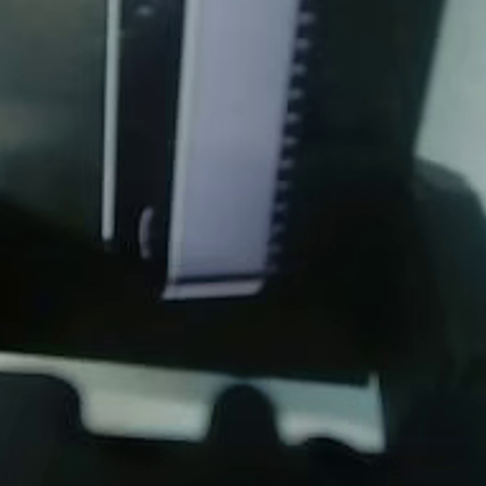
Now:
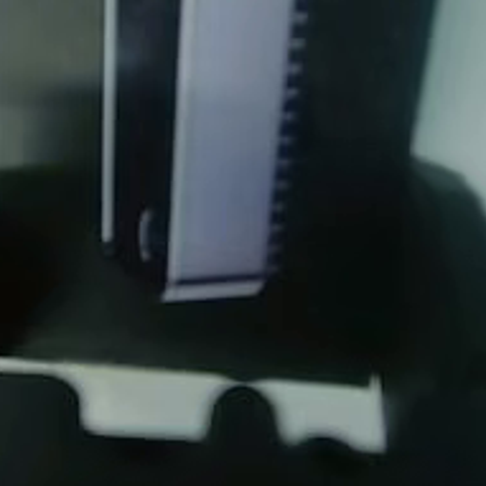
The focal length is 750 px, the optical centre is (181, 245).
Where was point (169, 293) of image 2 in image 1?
moved
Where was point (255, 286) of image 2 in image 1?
moved
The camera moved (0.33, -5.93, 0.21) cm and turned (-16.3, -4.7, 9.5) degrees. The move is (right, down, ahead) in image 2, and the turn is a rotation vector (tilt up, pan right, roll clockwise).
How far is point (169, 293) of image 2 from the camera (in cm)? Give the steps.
In image 1: it moved, so can't triangulate
Depth ≈ 10.2 cm
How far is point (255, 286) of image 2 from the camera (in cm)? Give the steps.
In image 1: it moved, so can't triangulate
Depth ≈ 10.1 cm
